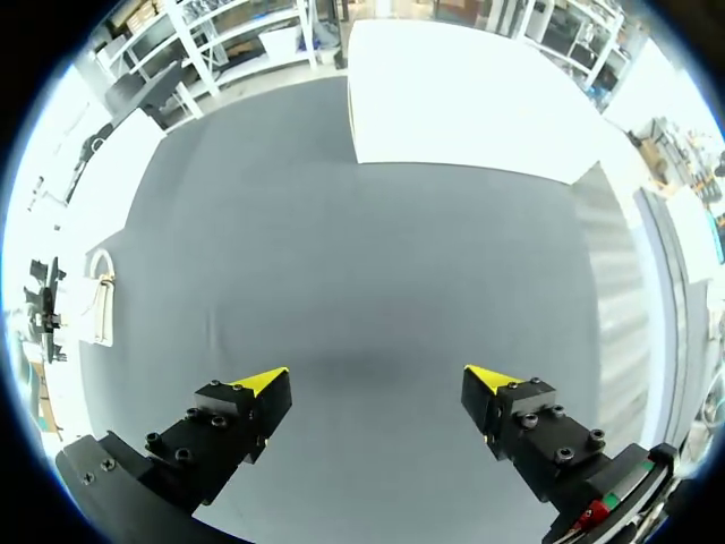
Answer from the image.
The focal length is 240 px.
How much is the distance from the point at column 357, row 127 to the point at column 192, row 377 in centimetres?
Roughly 38.7 cm.
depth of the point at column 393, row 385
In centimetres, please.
The point at column 393, row 385 sits about 23.2 cm away.
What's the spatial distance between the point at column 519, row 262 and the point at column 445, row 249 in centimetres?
approx 10.0 cm
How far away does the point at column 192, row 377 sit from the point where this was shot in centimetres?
Depth: 23.3 cm.
